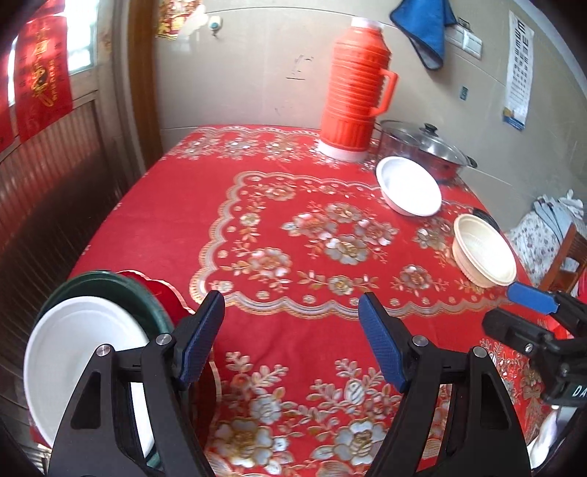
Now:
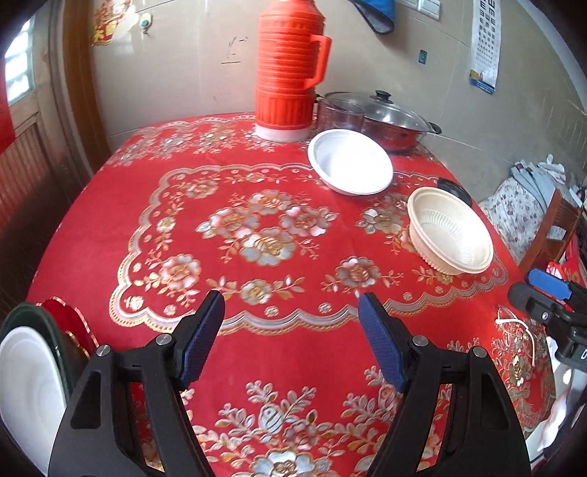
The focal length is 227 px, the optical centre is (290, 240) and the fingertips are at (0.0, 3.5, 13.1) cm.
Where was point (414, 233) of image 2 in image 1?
[458, 250]
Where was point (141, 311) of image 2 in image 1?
[230, 294]
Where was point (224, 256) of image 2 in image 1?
[311, 253]
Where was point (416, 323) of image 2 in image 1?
[458, 321]
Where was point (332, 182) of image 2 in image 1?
[395, 202]
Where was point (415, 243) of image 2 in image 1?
[457, 259]
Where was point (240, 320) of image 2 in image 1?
[329, 307]
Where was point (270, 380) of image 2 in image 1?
[355, 358]
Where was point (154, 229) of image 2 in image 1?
[238, 222]
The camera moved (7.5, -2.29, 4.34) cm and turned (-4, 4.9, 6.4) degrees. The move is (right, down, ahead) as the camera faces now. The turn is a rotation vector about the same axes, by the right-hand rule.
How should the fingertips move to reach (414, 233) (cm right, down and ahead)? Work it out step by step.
Same point in image 1: (458, 250)
Lens distortion: noticeable, but triangulation still works here
Without the rotation = (458, 250) rotated by (4, -4.9, -6.4) degrees = (429, 217)
Shift in y = 217 - 233 = -16 px
Pixels from centre = 217 - 240 = -23 px
Depth = (focal length * move down - pixels from centre * move ahead) / shift = (227 * (-2.29) - (-23) * 4.34) / (-16) = (-519.83 - (-99.82)) / (-16) = -420.01 / (-16) = 26.3 cm
Right of the camera ~ 16.1 cm
Down from the camera ~ -0.9 cm
Offset = (right, down, depth) - fingertips = (16.1, -0.9, 26.3) - (0.0, 3.5, 13.1) = (16.1, -4.4, 13.2) cm
Between the fingers? no
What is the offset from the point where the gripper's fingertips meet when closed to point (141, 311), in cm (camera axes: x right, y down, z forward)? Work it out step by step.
Same point in image 1: (230, 294)
Lens distortion: too large to triangulate
Depth by eye ~ 18.8 cm
Right of the camera ~ -15.4 cm
Down from the camera ~ 7.3 cm
Offset = (right, down, depth) - fingertips = (-15.4, 7.3, 18.8) - (0.0, 3.5, 13.1) = (-15.4, 3.8, 5.7) cm
Between the fingers? no
